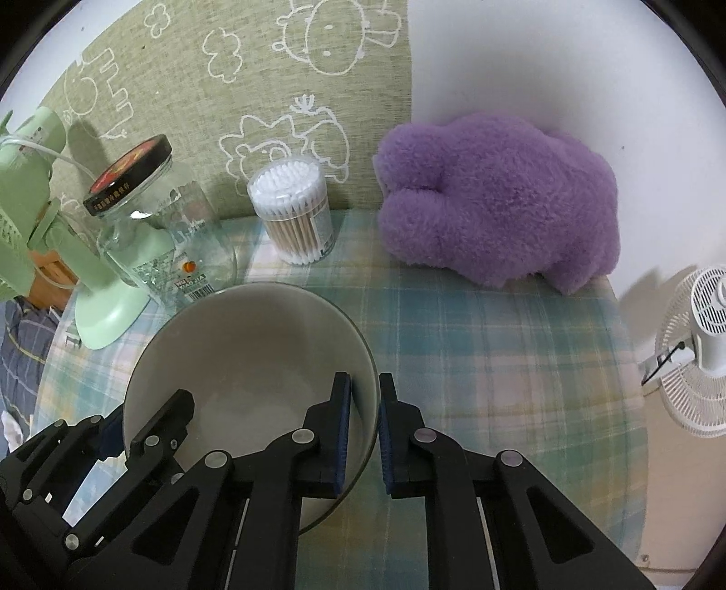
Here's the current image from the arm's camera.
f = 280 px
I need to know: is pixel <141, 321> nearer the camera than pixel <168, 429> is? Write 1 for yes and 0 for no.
0
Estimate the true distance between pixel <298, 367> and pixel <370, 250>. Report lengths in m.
0.12
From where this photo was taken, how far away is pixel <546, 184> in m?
0.14
